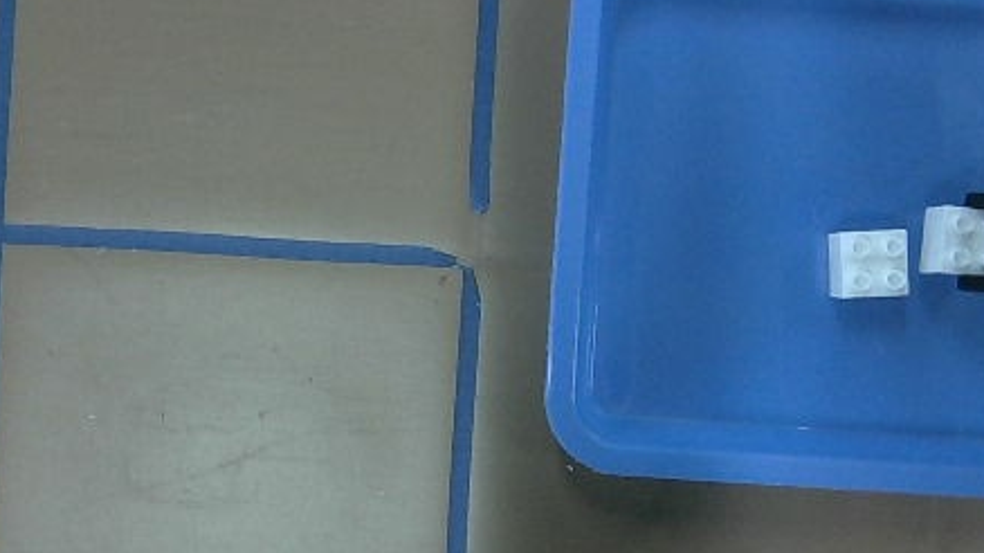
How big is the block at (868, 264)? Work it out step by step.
Actual size ≈ 3.6 cm
Edges: (830, 264), (906, 264)
Size in the image = 906 − 830 = 76 px
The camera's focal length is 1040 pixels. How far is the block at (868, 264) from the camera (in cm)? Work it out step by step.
Distance = focal length × actual size ÷ size in the image = 1040 × 3.6 ÷ 76 = 49.3 cm
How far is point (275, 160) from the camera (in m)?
0.522
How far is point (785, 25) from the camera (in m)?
0.515
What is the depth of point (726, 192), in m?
0.518
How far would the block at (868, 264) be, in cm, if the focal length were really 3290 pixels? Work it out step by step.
Distance = focal length × actual size ÷ size in the image = 3290 × 3.6 ÷ 76 = 155.8 cm
